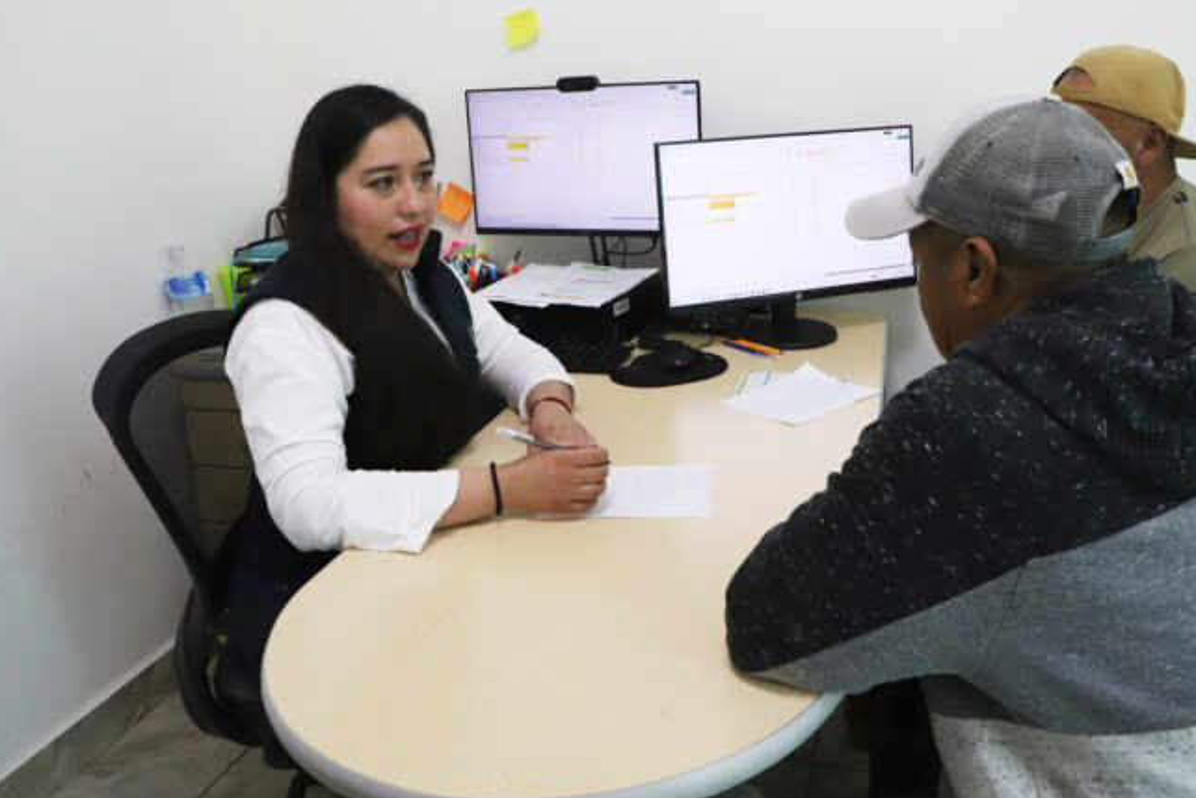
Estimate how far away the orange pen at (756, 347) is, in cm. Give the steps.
Edges: (724, 340), (782, 353)
Physical size across the view ≈ 13.0 cm
Apparent size = √((782 - 724)² + (353 - 340)²) = 59 px
Focal length ≈ 910 px
Depth = focal length × physical size / apparent size = 910 × 13.0 / 59 = 200.5 cm
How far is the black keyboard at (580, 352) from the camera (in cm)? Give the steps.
Edges: (540, 343), (633, 348)
Physical size across the view ≈ 20.2 cm
Apparent size = √((633 - 540)² + (348 - 343)²) = 93 px
Depth = focal length × physical size / apparent size = 910 × 20.2 / 93 = 197.7 cm
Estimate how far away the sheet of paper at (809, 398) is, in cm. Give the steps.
Edges: (723, 403), (877, 391)
Physical size across the view ≈ 28.8 cm
Apparent size = √((877 - 723)² + (403 - 391)²) = 154 px
Depth = focal length × physical size / apparent size = 910 × 28.8 / 154 = 170.2 cm
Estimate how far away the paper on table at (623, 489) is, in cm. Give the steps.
Edges: (535, 517), (706, 516)
Physical size across the view ≈ 25.2 cm
Apparent size = √((706 - 535)² + (517 - 516)²) = 171 px
Depth = focal length × physical size / apparent size = 910 × 25.2 / 171 = 134.1 cm
